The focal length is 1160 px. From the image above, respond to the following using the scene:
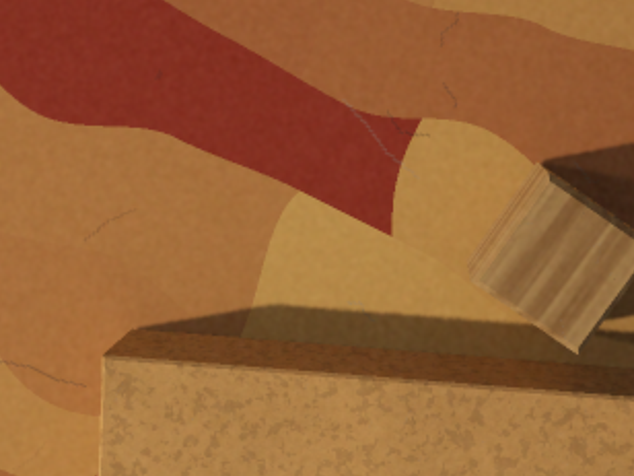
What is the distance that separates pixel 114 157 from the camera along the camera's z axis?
28.5 centimetres

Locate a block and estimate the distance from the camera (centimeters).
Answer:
[558, 258], 24.9 centimeters

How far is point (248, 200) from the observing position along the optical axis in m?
0.28

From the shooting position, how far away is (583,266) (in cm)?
24.9

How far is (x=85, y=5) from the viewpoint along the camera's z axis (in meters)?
0.28

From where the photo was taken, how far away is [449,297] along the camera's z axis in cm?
28.2

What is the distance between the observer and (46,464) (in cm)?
29.8

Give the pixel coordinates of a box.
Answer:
[379, 439]
